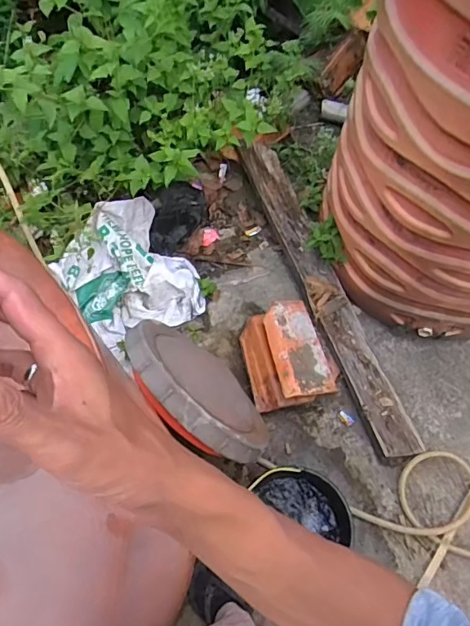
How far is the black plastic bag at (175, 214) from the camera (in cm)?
170.1
